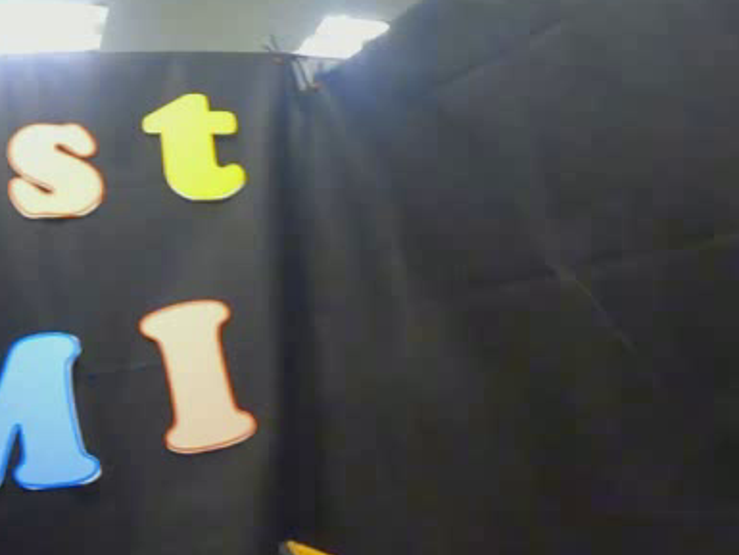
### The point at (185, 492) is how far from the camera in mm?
907 millimetres

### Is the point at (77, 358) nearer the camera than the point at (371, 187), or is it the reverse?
the point at (77, 358)

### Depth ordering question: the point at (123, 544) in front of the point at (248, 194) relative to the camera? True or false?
true

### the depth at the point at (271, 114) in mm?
1291 millimetres

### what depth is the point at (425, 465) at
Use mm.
919 millimetres

